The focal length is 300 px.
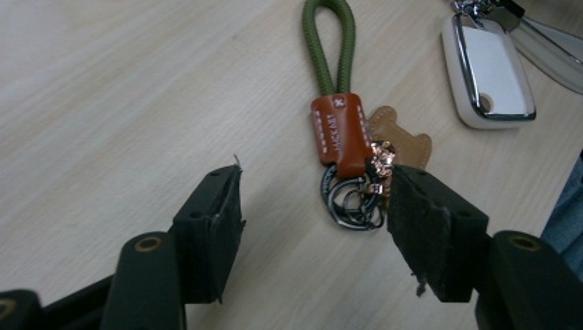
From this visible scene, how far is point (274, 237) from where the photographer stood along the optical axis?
133 mm

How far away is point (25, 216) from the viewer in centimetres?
11.7

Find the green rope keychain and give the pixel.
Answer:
[329, 52]

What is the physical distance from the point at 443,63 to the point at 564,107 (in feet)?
0.279

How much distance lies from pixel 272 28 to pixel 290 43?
0.012 metres

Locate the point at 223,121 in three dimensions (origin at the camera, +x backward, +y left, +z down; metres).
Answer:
(-0.140, 0.032, -0.020)

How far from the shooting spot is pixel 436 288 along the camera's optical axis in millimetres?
73

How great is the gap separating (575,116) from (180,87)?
9.18 inches

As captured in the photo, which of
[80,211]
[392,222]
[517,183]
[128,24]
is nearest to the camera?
[392,222]

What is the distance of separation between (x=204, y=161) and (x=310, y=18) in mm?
92

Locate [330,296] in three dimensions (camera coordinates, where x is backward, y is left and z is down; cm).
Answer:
(-13.1, -1.7, 5.8)

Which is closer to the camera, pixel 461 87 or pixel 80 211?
pixel 80 211

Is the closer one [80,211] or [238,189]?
[238,189]

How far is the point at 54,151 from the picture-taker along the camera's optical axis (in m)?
0.124

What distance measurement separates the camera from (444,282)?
0.071 meters

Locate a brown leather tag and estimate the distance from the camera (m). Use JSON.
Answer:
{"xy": [340, 135], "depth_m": 0.139}

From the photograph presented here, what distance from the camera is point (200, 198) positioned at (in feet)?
0.255

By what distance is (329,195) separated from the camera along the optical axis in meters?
0.137

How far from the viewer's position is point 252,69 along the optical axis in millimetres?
150
